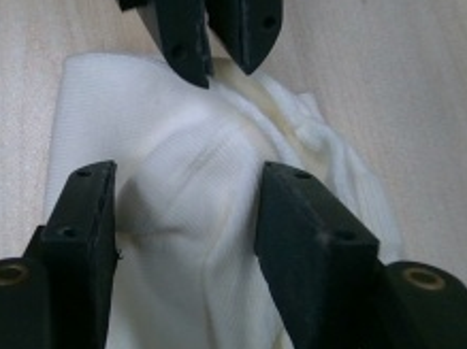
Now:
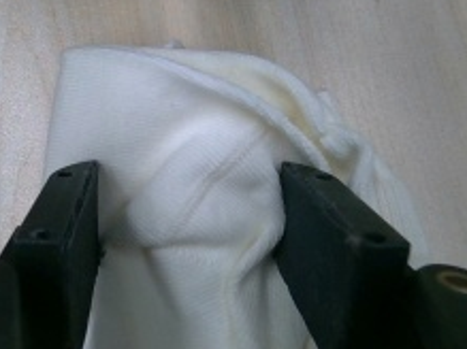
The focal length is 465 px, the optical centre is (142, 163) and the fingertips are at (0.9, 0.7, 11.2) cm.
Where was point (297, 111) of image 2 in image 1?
[273, 106]
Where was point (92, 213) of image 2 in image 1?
[111, 211]
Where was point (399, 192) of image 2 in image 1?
[375, 185]
